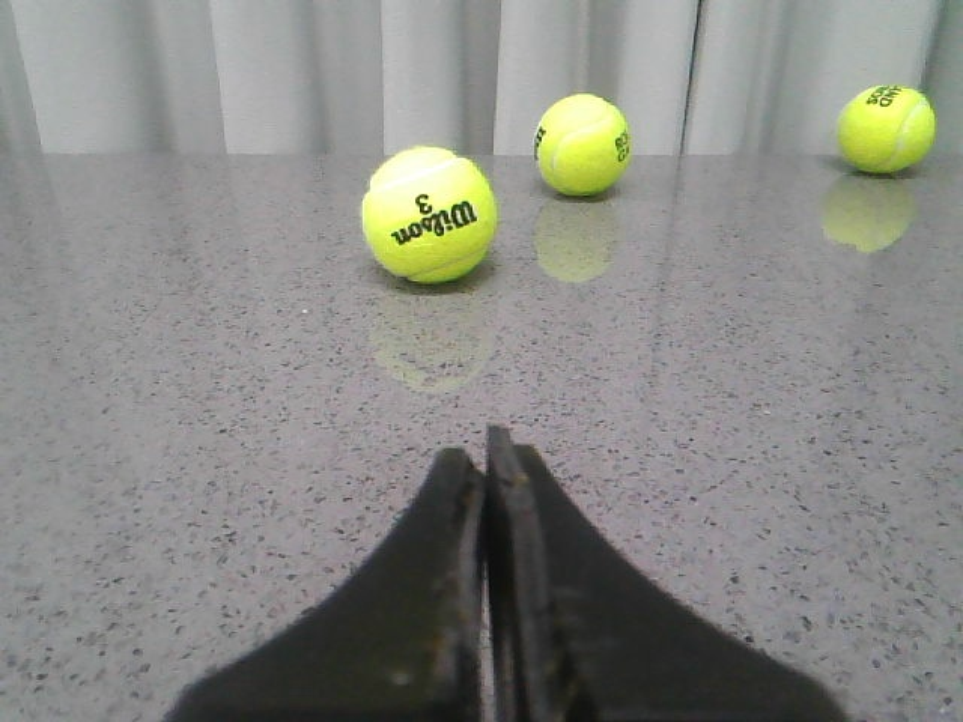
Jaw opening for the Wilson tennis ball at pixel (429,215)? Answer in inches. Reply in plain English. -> I'd say 2.7 inches.
